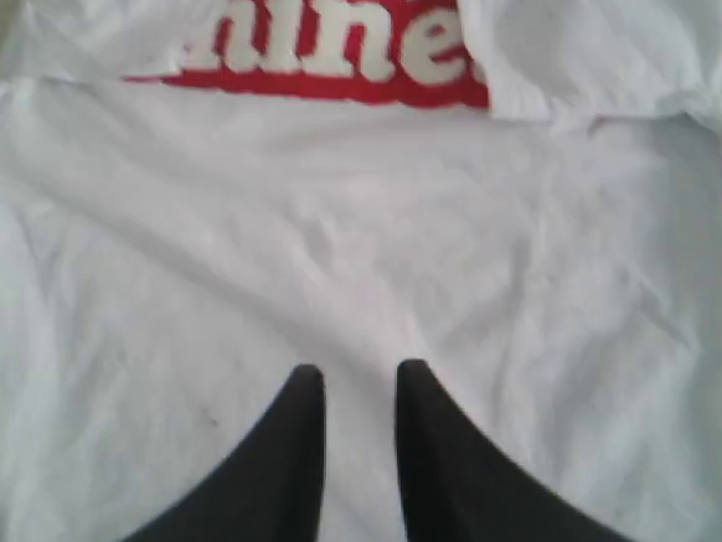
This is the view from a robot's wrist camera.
distance camera to the point at (294,489)	8 cm
the point at (111,199) distance from viewpoint	34 cm
the point at (161,398) depth (from camera)	32 cm
